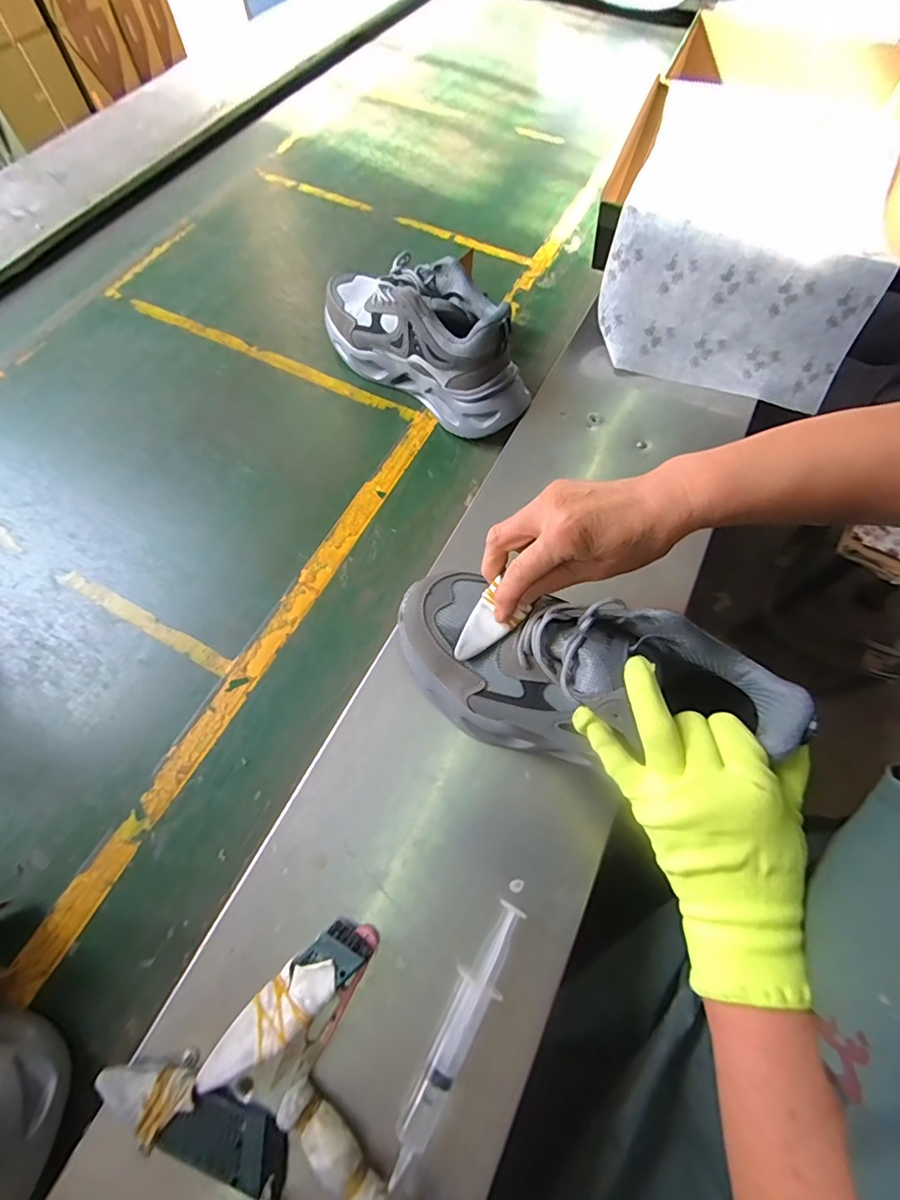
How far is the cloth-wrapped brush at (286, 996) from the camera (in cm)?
33.1
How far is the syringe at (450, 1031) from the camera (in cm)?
32.7
